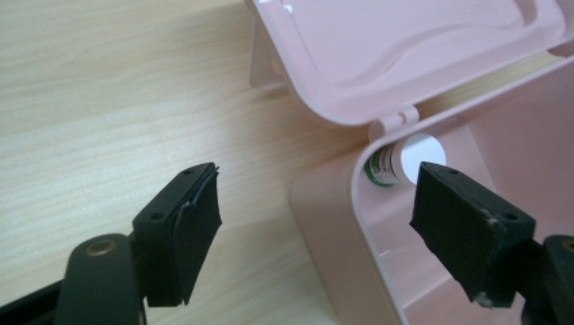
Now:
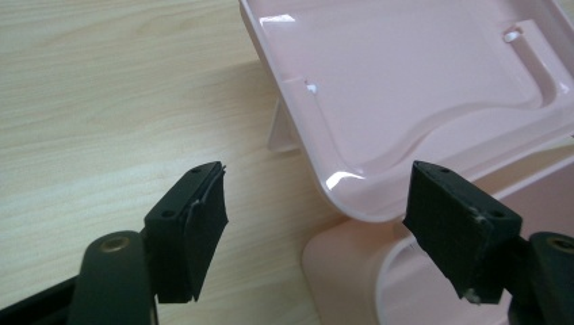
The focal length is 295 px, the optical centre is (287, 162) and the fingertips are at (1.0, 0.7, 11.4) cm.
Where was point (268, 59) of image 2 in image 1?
out of view
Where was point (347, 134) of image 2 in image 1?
[325, 53]
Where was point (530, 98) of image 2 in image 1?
[512, 19]
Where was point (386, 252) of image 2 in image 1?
[359, 154]
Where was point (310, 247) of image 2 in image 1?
[297, 186]
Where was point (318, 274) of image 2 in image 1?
[305, 203]
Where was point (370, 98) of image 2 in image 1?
[348, 19]
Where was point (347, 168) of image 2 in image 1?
[327, 85]
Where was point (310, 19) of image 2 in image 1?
out of view
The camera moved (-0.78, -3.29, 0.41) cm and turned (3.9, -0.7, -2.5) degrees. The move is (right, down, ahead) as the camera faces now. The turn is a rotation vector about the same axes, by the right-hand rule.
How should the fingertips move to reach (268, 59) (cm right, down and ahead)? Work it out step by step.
Match in image 1: out of view, so can't triangulate
Estimated depth ≈ 14.7 cm
Right of the camera = (x − centre x) × depth ÷ focal length = (268 − 287) × 14.7 ÷ 295 = -0.9 cm
Down from the camera = (y − centre y) × depth ÷ focal length = (59 − 162) × 14.7 ÷ 295 = -5.1 cm
Offset = (right, down, depth) − fingertips = (-0.9, -5.1, 14.7) − (1.0, 0.7, 11.4) = (-1.9, -5.8, 3.3) cm
Would closing now pinch that exact spot? no
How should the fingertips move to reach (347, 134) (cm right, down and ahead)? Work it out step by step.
Match in image 1: (325, 53)
Lens distortion: small
Corrected for the turn = (325, 53) rotated by (-3.9, 0.7, 2.5) degrees = (332, 77)
Disparity in y = 77 − 134 = -57 px
Pixels from centre = 77 − 162 = -85 px
Depth = (focal length × move down − pixels from centre × move ahead) ÷ disparity = (295 × (-3.29) − (-85) × 0.41) ÷ (-57) = (-970.55 − (-34.85)) ÷ (-57) = -935.7 ÷ (-57) = 16.4 cm
Right of the camera = (x − centre x) × depth ÷ focal length = (347 − 287) × 16.4 ÷ 295 = 3.3 cm
Down from the camera = (y − centre y) × depth ÷ focal length = (134 − 162) × 16.4 ÷ 295 = -1.6 cm
Offset = (right, down, depth) − fingertips = (3.3, -1.6, 16.4) − (1.0, 0.7, 11.4) = (2.3, -2.3, 5.0) cm
Would closing now pinch that exact spot? no
